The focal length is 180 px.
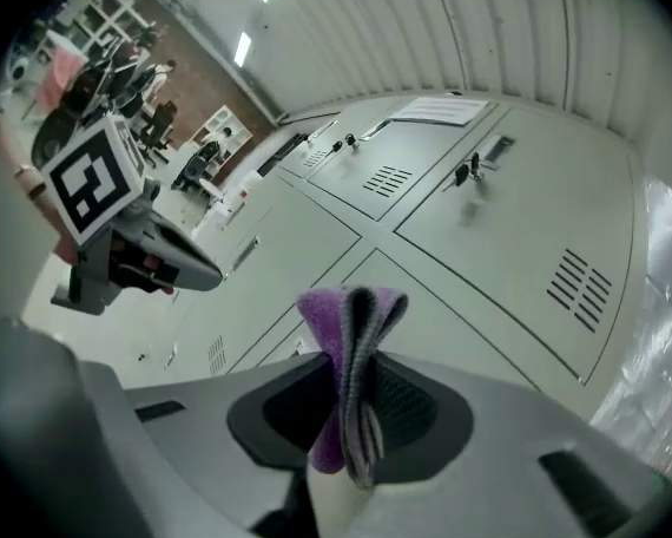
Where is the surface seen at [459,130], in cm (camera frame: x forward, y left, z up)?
(23.2, -22.4, 25.9)

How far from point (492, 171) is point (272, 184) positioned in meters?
0.556

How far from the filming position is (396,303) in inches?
4.14

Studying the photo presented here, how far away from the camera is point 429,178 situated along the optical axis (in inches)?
8.70

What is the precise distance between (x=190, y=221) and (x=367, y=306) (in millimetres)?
4290

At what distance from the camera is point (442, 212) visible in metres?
0.190

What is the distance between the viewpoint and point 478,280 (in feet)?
0.463

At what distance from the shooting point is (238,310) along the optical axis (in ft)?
1.040

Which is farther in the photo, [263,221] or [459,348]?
[263,221]

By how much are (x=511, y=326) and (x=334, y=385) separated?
0.155m

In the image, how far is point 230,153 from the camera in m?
3.491

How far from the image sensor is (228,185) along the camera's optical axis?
3587 millimetres

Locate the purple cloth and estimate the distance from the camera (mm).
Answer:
(337, 316), 106 mm

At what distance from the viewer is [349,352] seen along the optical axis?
0.301 ft

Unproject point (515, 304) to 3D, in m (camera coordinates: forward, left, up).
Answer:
(0.113, -0.161, -0.034)

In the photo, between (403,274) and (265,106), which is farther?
(265,106)

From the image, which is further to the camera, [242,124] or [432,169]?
[242,124]

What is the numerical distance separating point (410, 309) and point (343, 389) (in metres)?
0.110
